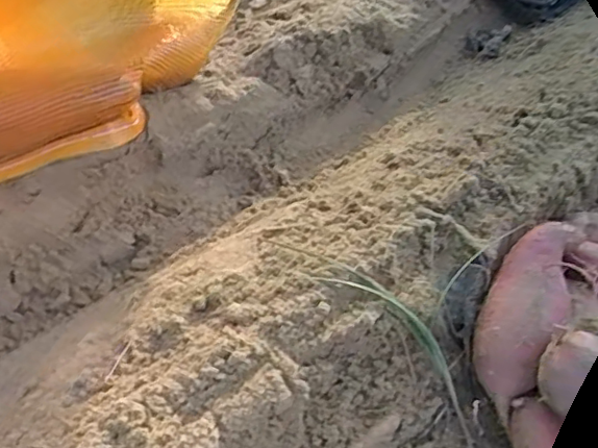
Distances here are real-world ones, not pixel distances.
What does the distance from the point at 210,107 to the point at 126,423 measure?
33.9cm

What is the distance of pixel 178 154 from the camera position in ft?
2.021

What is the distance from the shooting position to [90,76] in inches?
22.50

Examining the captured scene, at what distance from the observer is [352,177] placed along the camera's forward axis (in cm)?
61.6

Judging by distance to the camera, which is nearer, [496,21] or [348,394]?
[348,394]

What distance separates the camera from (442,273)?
0.479 metres

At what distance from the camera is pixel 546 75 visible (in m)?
0.656

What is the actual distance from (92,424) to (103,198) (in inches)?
9.45

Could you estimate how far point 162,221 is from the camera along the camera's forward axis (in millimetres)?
602

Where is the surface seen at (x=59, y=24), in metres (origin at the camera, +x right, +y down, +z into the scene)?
(-0.218, -0.182, 0.576)

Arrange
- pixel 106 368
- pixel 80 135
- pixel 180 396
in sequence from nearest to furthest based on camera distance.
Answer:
pixel 180 396, pixel 106 368, pixel 80 135

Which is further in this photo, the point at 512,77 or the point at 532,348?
the point at 512,77

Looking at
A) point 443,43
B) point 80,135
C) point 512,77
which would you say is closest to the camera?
point 80,135

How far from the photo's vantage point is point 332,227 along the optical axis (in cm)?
52.5

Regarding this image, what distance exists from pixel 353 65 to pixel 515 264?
32.9 centimetres

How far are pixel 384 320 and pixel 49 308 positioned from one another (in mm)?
302

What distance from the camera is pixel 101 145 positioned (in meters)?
0.586

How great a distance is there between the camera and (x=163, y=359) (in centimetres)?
45.5

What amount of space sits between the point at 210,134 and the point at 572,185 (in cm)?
33.5

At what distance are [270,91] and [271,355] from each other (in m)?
0.338

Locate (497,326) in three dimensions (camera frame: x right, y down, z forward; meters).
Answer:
(0.140, 0.072, 0.446)

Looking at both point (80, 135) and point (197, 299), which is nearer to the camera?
point (197, 299)

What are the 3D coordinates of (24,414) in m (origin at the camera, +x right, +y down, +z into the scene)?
(-0.197, 0.136, 0.454)
